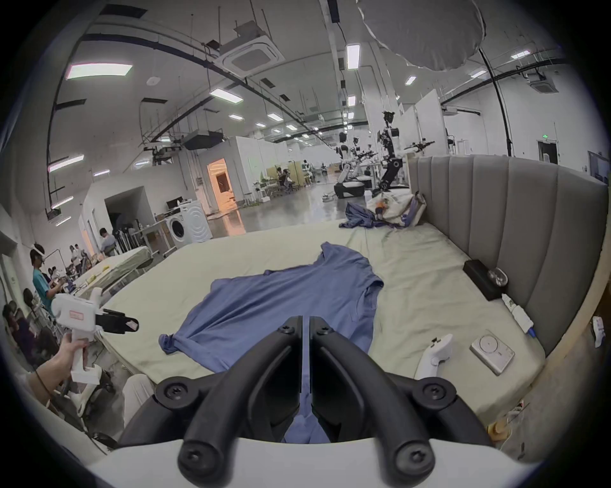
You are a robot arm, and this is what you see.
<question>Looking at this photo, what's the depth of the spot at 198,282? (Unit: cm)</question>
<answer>about 75.0 centimeters</answer>
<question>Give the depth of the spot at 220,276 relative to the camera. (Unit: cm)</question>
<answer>about 77.3 centimeters</answer>
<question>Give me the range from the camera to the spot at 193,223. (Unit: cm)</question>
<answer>about 292.0 centimeters</answer>
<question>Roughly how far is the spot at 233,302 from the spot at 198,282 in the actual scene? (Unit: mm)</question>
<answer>about 337 millimeters</answer>
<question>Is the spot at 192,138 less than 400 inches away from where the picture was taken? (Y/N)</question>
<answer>Y</answer>
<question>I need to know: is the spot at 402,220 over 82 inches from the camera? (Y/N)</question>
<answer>N</answer>
